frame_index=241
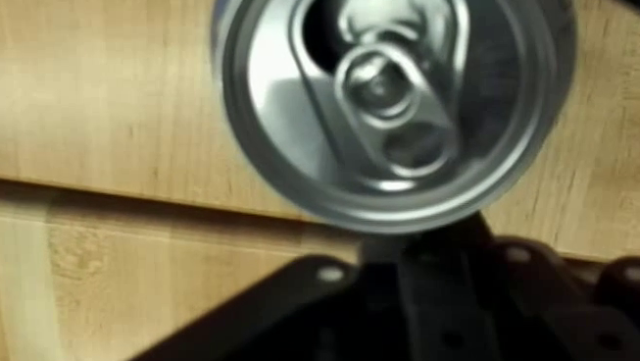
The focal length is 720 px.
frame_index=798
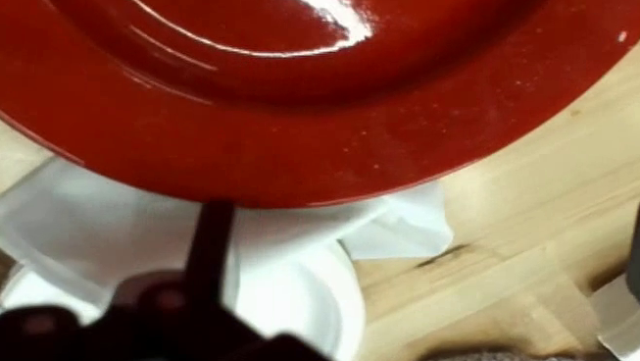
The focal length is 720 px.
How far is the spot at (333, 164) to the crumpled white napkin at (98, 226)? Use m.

approx 0.083 metres

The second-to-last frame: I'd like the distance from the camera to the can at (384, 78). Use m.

The can at (384, 78) sits about 0.112 metres away.

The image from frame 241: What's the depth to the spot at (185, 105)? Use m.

About 0.258 metres from the camera.

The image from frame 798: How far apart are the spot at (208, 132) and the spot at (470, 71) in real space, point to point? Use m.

Best guess: 0.093 metres.

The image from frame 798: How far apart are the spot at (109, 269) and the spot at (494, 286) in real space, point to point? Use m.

0.202 metres

